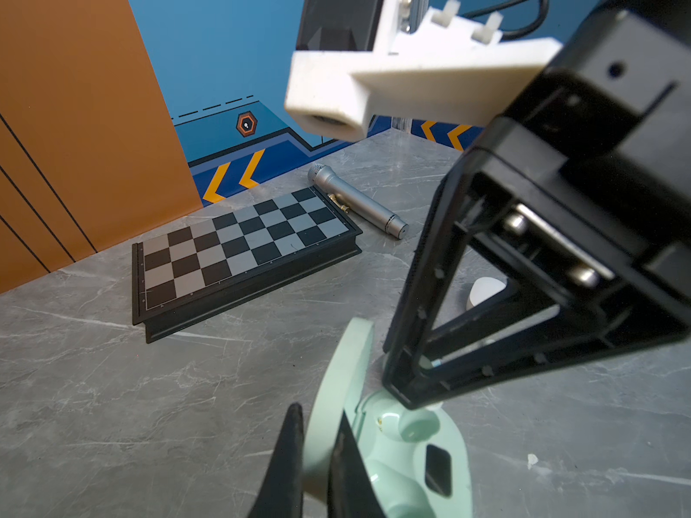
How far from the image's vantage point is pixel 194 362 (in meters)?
0.326

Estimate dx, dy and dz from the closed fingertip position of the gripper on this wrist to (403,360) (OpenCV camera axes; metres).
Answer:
(0.031, -0.015, 0.014)

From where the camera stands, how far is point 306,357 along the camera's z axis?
33.4 centimetres

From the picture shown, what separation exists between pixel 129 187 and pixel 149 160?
0.181 feet

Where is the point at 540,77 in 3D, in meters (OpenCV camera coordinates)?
(0.049, -0.044, 0.079)

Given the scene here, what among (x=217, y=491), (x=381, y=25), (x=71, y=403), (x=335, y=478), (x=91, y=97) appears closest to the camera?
(x=335, y=478)

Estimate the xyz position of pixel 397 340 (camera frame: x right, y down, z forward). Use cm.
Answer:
(1.8, 2.7, 10.6)

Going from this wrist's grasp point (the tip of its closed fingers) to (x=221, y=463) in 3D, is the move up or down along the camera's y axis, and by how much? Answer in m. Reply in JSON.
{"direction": "down", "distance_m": 0.126}

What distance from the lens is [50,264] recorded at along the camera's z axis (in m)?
0.443

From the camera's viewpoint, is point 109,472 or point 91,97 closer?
point 109,472

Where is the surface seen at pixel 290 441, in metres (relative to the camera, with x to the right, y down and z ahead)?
(-0.015, 0.044, 0.075)

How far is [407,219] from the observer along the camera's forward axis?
0.517 m

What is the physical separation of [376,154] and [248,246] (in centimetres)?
41.8

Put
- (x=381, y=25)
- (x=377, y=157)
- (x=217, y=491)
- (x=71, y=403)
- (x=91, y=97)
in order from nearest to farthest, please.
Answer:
(x=381, y=25) < (x=217, y=491) < (x=71, y=403) < (x=91, y=97) < (x=377, y=157)

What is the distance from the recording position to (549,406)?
1.000 ft

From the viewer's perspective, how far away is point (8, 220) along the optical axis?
1.257 feet

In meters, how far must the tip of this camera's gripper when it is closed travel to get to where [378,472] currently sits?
0.026

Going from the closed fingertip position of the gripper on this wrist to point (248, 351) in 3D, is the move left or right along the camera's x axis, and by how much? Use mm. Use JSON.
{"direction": "left", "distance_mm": 106}

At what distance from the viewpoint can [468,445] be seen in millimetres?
279

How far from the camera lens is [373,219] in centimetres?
49.1

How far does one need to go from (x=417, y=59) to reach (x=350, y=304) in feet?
1.037

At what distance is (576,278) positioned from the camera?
0.268 feet

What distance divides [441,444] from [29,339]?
0.508 m

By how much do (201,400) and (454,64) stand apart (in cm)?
33.9

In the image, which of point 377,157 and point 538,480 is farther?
point 377,157

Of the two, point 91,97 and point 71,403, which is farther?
point 91,97

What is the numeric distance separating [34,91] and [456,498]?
586 mm
